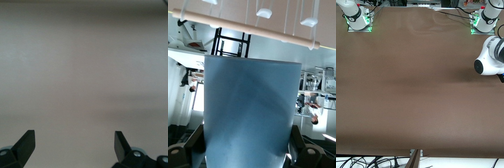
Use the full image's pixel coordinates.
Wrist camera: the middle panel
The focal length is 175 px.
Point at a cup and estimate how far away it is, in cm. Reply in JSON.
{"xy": [250, 109], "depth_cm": 10.8}
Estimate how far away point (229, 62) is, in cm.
10.3
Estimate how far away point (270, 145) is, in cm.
11.6
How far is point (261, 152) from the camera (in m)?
0.12
